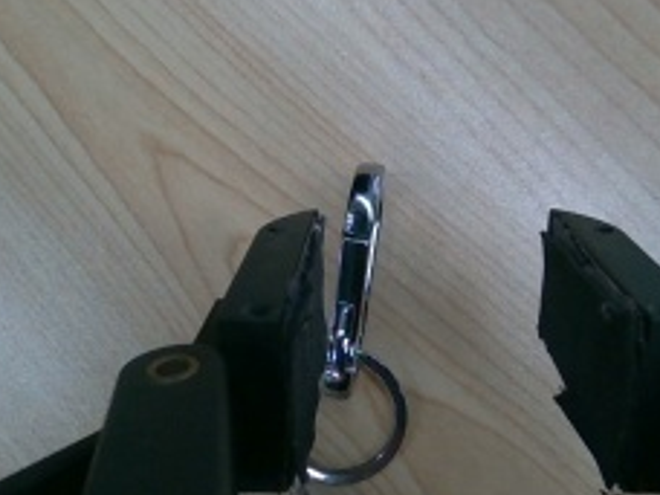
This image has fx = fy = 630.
the depth at the chrome carabiner clip at (354, 276)? Answer: 12.1 cm.
Determine the distance from the chrome carabiner clip at (354, 276) to the surface at (175, 389). Answer: 5.8 cm.
Please estimate how far the surface at (357, 209) lies from the surface at (288, 476). Answer: 5.7 cm.
